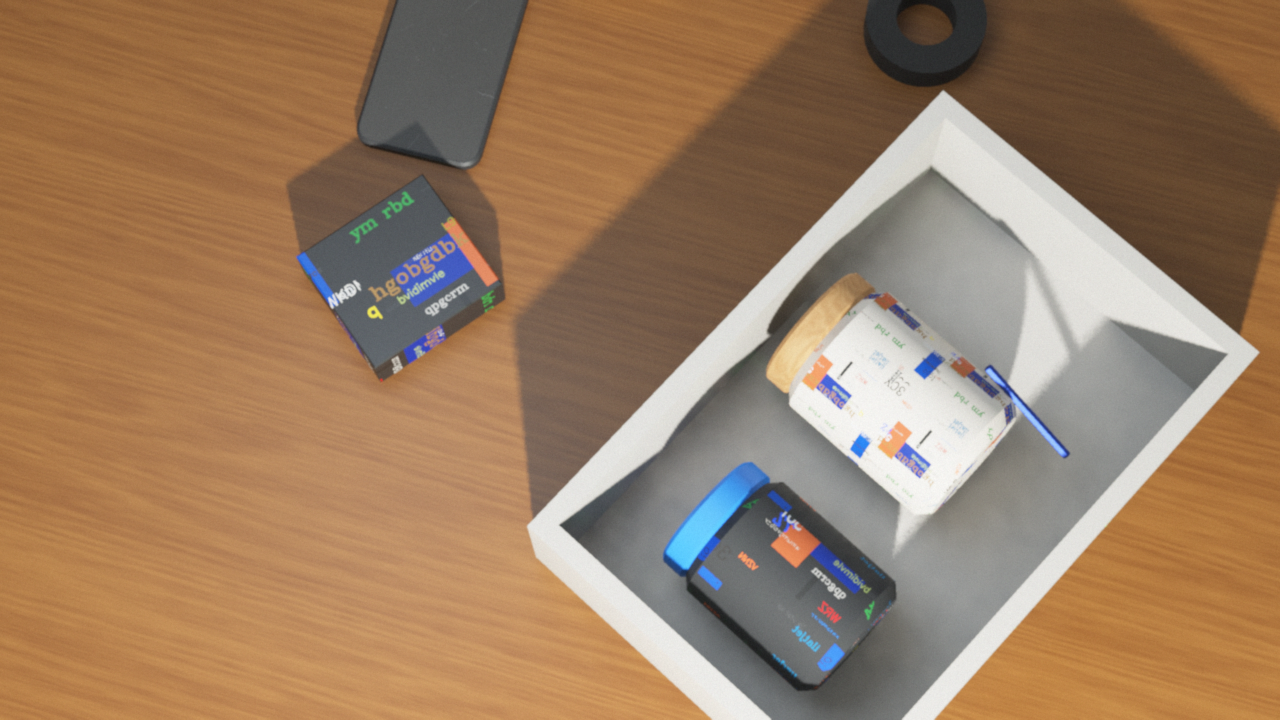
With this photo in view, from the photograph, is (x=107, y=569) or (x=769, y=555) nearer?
(x=769, y=555)

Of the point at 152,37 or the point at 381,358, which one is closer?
the point at 381,358

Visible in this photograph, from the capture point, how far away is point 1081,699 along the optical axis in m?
1.149

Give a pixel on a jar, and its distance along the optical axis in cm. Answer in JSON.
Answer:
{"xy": [779, 576], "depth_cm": 109.4}

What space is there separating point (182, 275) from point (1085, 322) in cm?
46.9

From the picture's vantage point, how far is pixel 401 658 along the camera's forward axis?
116.0 cm

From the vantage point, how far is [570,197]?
1225mm

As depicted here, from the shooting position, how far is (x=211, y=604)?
116.8 cm

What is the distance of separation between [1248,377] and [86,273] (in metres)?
0.603

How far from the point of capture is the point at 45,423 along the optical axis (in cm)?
119.5

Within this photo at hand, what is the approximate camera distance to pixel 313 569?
3.847 feet

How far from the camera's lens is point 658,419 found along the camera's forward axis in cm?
111.4

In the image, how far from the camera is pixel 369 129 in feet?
4.030

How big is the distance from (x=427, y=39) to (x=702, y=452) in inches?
10.56

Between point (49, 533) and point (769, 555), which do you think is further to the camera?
point (49, 533)

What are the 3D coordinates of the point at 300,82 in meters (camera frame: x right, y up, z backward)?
(-0.181, 0.148, -1.245)

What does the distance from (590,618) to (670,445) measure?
0.318 ft

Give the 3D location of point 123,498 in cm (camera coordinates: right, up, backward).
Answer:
(-26.2, -7.0, -118.4)
